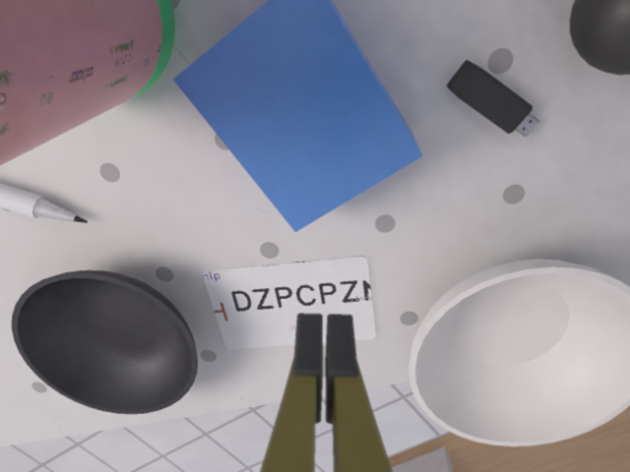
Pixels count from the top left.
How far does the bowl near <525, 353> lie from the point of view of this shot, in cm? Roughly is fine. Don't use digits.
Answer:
Twenty-four centimetres.
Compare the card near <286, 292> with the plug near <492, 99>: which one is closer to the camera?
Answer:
The plug.
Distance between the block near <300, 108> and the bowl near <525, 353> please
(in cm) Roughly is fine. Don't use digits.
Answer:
Eighteen centimetres.
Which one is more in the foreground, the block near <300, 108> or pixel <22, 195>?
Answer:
The block near <300, 108>.
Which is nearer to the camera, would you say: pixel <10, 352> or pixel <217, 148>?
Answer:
Pixel <217, 148>.
